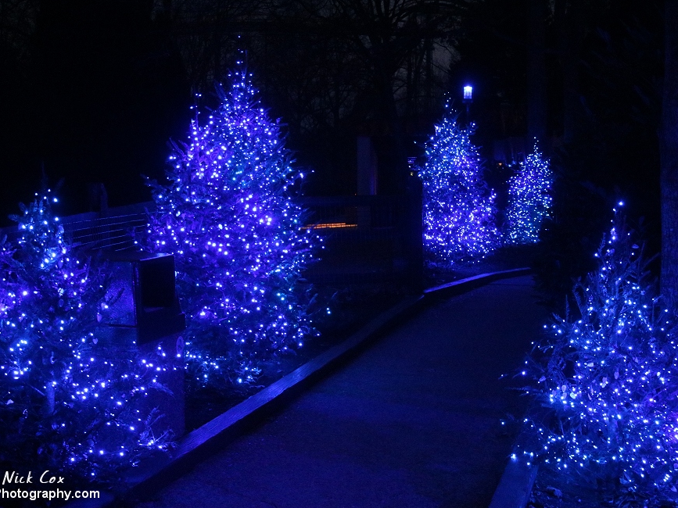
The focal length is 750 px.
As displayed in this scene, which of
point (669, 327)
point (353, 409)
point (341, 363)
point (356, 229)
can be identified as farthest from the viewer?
point (356, 229)

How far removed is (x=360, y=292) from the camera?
12.7 m

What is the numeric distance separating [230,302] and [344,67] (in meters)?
11.9

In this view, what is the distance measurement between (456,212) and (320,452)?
1120 centimetres

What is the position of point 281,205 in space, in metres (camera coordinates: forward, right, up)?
(8.55, -0.65, 0.55)

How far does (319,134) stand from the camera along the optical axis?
3149 cm

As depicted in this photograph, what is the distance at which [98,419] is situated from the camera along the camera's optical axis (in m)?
4.93

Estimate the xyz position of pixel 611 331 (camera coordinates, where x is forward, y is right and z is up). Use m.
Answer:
(5.39, 1.94, -0.55)

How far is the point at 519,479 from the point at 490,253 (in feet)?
43.9

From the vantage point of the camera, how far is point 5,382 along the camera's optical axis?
476 cm

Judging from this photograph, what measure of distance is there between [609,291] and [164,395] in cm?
341

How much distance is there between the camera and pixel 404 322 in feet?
37.1

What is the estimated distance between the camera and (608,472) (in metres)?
5.15

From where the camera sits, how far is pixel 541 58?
22.6m

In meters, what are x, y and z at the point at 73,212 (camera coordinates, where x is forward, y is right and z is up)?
(15.14, -5.33, 0.83)

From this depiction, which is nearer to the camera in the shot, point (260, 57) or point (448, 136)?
point (448, 136)

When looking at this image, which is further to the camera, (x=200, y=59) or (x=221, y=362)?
(x=200, y=59)

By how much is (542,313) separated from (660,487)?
7.02m

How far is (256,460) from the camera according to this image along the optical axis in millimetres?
5839

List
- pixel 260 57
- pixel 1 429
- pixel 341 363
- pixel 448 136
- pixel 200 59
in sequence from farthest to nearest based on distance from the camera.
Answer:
1. pixel 200 59
2. pixel 260 57
3. pixel 448 136
4. pixel 341 363
5. pixel 1 429

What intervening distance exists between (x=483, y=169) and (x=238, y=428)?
1332 centimetres

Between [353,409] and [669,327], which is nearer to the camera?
[669,327]

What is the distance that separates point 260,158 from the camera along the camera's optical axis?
332 inches
